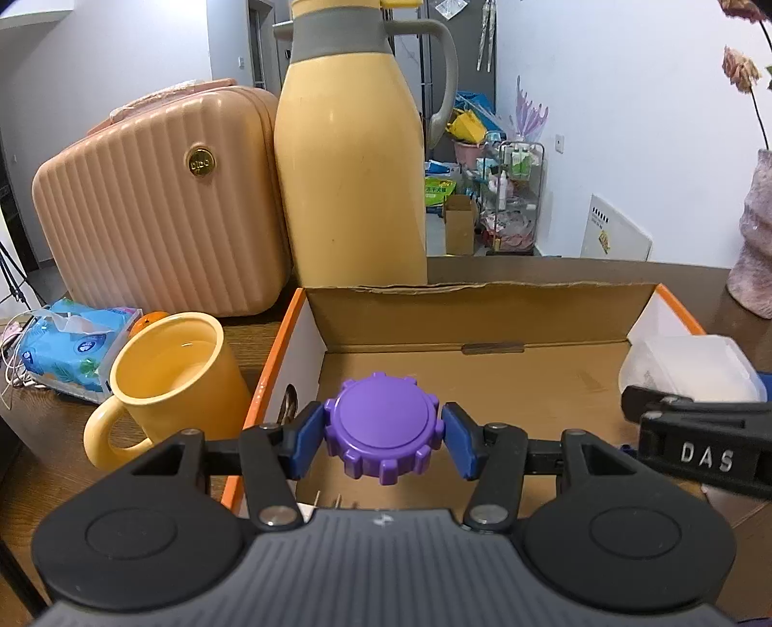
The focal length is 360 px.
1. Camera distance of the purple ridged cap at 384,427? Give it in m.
0.138 m
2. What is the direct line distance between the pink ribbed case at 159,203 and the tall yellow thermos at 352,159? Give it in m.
0.183 m
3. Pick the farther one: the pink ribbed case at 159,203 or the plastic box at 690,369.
the pink ribbed case
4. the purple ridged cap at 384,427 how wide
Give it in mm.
47 mm
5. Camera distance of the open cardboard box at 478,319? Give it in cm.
29.9 cm
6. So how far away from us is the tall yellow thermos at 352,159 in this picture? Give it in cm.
27.0 cm
